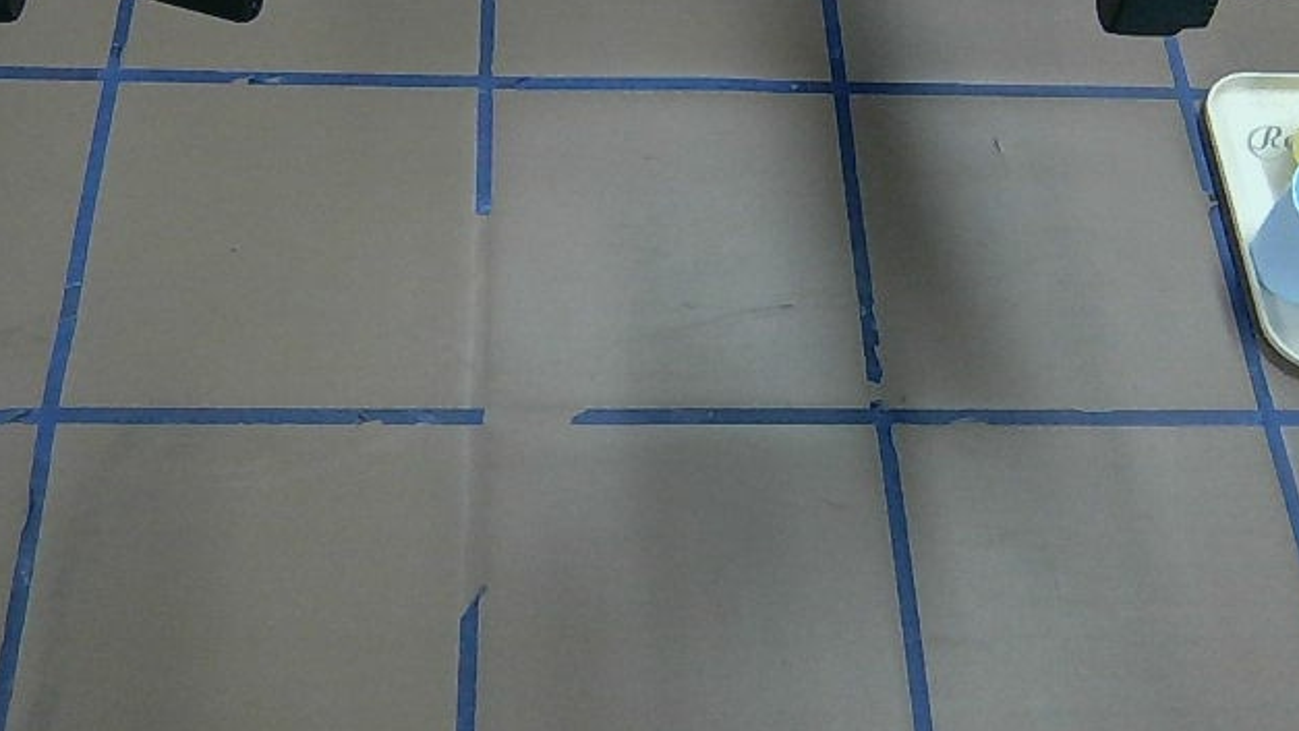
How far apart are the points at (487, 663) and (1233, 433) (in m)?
0.464
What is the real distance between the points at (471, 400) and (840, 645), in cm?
25.2
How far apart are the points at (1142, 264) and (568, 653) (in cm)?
44.3
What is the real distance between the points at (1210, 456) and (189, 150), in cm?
66.1
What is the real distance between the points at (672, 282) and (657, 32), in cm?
19.3
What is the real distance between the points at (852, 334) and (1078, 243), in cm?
16.8
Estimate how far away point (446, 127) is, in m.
0.949
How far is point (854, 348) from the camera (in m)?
0.884
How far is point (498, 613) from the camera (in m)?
0.795
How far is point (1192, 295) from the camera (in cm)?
90.9
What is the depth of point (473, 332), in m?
0.876
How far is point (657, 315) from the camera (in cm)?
89.0
